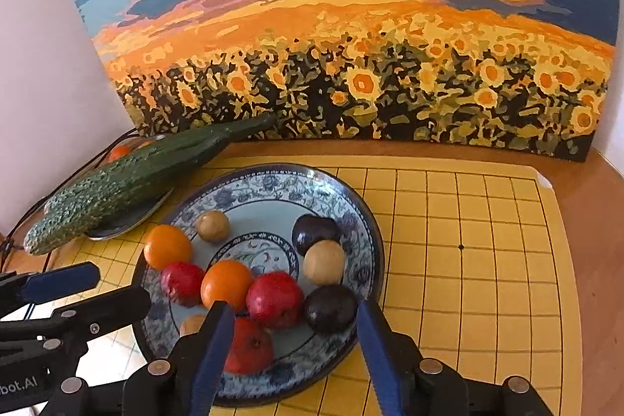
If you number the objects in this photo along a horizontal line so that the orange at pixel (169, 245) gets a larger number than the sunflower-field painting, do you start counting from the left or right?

Right.

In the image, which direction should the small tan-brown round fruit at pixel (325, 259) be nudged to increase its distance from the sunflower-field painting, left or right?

Left.

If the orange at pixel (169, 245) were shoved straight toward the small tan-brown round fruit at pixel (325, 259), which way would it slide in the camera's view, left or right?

Right.

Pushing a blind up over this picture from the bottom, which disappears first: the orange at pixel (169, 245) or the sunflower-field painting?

The orange.

